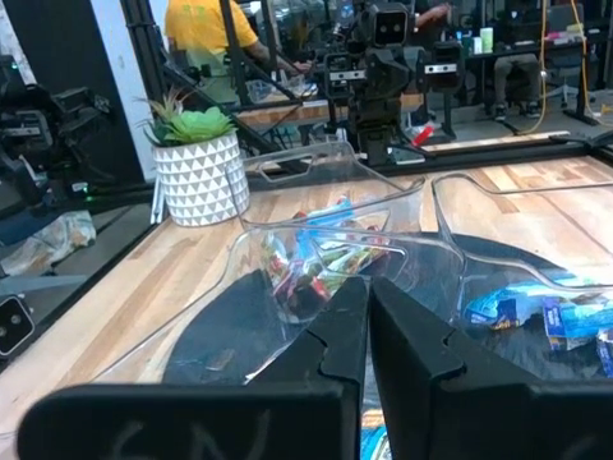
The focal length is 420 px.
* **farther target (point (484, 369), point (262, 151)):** point (262, 151)
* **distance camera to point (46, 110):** 74.8 cm
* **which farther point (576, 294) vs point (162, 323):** point (162, 323)
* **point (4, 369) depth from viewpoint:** 39.2 cm
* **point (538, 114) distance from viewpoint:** 399.2 cm
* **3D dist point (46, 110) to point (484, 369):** 86.8 cm
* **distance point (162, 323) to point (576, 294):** 37.4 cm
